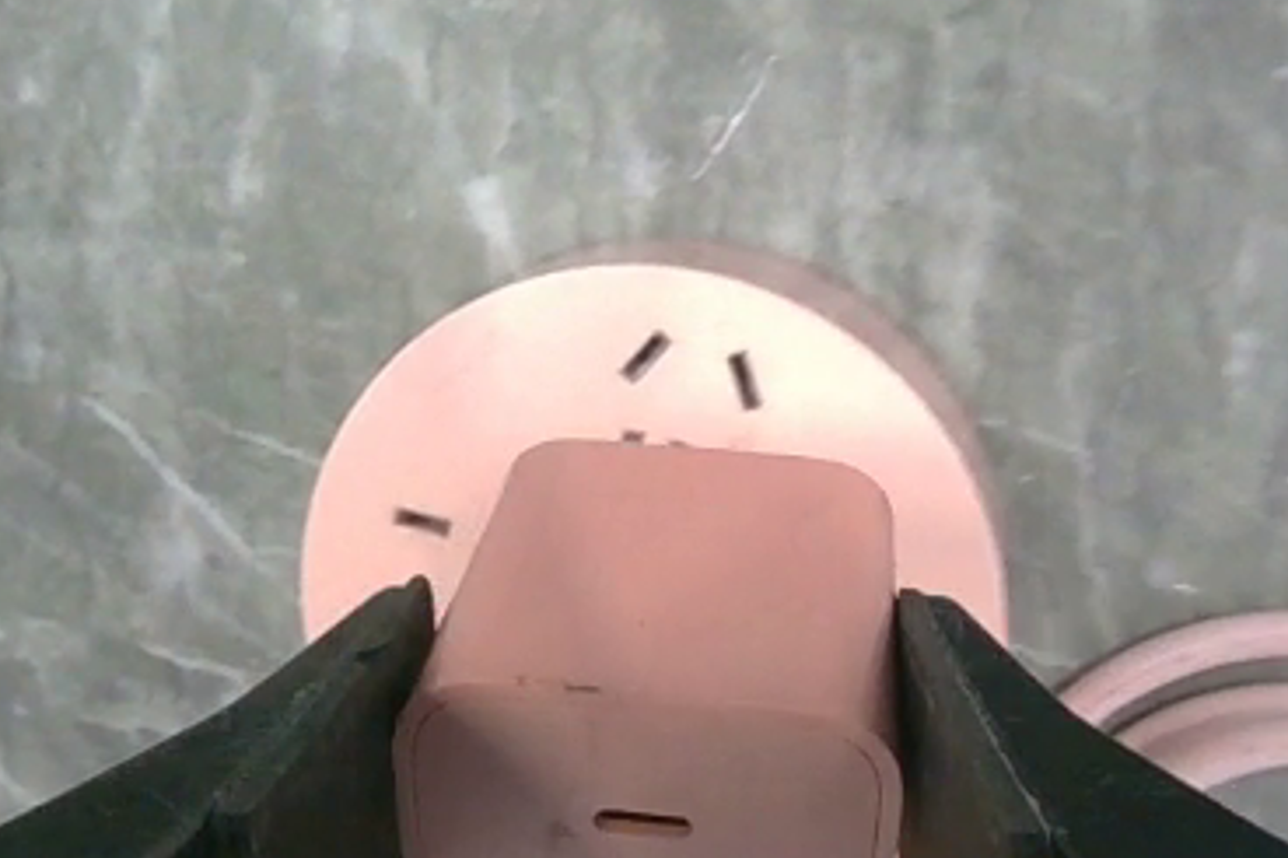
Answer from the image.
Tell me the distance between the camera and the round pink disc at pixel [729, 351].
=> 0.179 m
